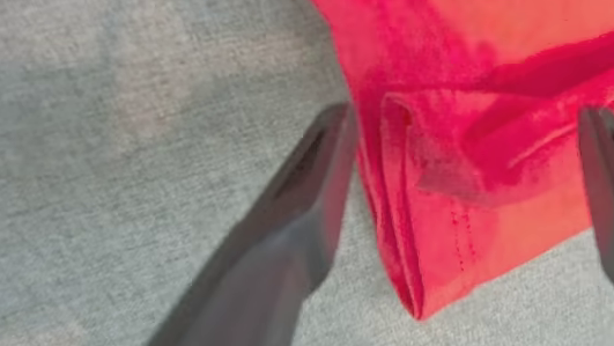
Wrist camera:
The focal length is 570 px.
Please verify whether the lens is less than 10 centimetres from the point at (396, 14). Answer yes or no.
no
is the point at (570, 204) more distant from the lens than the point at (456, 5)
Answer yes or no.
yes
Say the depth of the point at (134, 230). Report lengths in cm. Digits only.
15.8
